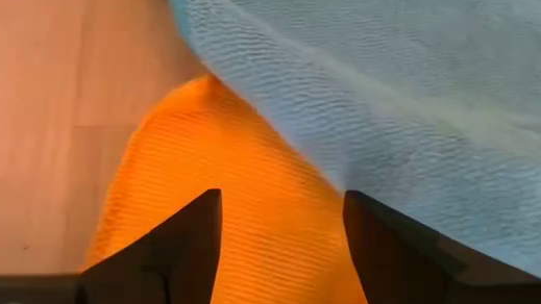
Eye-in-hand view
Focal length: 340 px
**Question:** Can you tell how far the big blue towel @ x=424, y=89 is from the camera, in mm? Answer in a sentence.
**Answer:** The distance from the camera to the big blue towel @ x=424, y=89 is 150 mm.

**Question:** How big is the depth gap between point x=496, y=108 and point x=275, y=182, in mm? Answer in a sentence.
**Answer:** Behind point x=275, y=182, at a greater camera distance, sits point x=496, y=108, by 25 mm.

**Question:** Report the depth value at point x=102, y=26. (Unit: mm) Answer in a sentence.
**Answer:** Relative to the camera, point x=102, y=26 sits at a depth of 135 mm.

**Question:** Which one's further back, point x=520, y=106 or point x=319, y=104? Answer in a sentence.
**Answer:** Given point x=520, y=106 and point x=319, y=104, the farther one from the lens is point x=520, y=106.

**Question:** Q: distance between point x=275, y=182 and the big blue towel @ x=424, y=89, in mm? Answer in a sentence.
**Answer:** Measured point to point, point x=275, y=182 and the big blue towel @ x=424, y=89 are 79 mm apart.

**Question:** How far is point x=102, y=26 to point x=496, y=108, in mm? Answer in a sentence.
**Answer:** Between point x=102, y=26 and point x=496, y=108, the distance is 173 mm.

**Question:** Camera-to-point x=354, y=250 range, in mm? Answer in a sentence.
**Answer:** The range from the camera to point x=354, y=250 is 101 mm.

